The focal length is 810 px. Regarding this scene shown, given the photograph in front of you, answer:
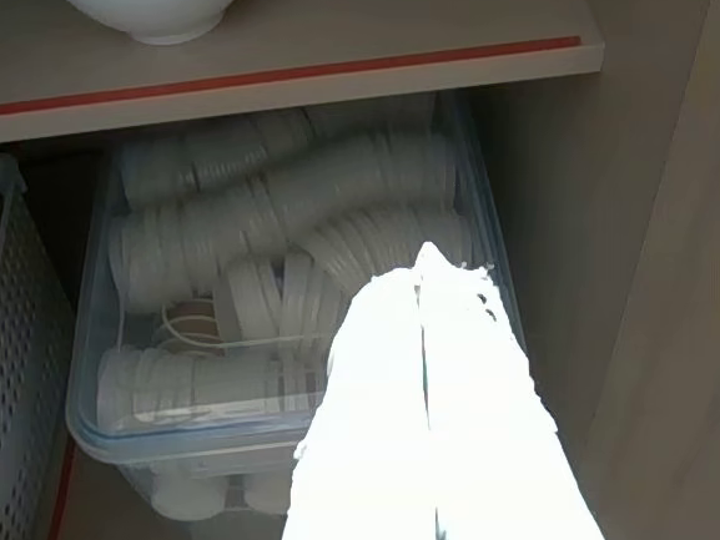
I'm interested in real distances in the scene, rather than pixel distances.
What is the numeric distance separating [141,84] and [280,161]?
0.270 meters

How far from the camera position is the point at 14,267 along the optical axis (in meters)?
0.682

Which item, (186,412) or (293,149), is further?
(293,149)

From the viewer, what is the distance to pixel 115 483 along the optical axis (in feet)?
2.365

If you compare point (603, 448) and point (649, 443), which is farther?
point (603, 448)

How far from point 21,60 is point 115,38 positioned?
50mm

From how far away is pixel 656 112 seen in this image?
33.1cm

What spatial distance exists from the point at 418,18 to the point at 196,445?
281mm

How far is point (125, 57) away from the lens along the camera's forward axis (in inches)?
16.50

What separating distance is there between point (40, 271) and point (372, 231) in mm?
335

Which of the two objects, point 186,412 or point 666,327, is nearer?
point 666,327

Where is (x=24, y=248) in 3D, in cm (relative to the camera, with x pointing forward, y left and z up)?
(70.7, 29.7, 1.8)

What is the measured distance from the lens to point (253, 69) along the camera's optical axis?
15.88 inches

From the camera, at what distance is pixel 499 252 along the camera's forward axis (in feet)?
1.929

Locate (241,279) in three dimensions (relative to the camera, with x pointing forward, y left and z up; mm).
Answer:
(582, 86, -8)

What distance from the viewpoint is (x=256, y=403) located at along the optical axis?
1.667 ft

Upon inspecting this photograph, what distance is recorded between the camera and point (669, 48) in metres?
0.315

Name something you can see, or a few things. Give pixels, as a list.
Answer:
- clear plastic bin (150,429)
